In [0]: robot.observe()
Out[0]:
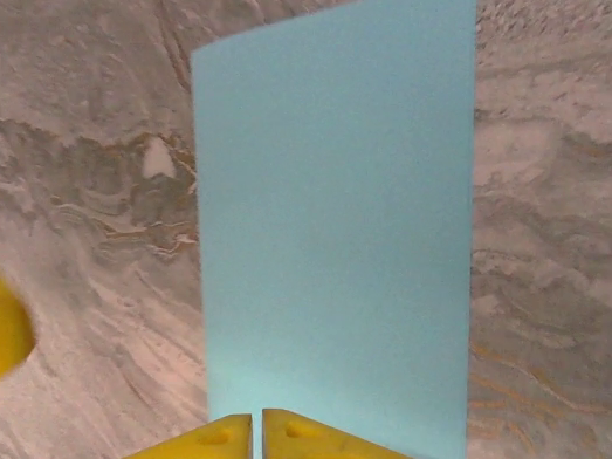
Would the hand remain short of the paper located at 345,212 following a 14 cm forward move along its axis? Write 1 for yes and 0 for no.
0
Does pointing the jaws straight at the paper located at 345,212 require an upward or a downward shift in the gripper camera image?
up
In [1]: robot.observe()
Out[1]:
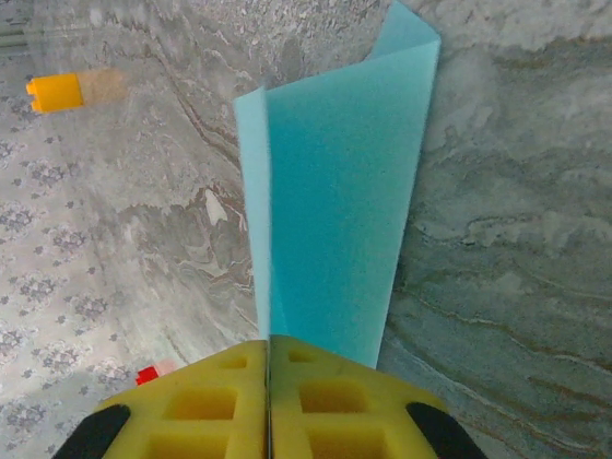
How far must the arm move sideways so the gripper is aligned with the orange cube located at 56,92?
19.5 cm left
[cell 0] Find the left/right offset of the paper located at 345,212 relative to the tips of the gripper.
2.8 cm right
